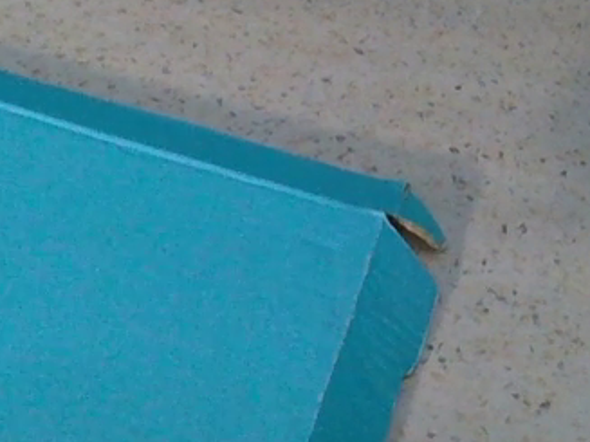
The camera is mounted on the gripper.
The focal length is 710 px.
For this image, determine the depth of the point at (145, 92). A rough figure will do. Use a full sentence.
From where the picture was taken, the point at (145, 92) is about 11 in away.

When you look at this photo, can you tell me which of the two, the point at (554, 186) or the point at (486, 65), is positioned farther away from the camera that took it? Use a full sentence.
In this photo, of the point at (554, 186) and the point at (486, 65), the more distant one is the point at (486, 65).

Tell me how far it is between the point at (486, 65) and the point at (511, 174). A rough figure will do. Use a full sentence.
Measured point to point, the point at (486, 65) and the point at (511, 174) are 3 in apart.

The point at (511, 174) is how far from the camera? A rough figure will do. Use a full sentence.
The point at (511, 174) has a depth from the camera of 10 in.

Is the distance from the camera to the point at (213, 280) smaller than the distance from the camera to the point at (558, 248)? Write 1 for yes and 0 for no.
1

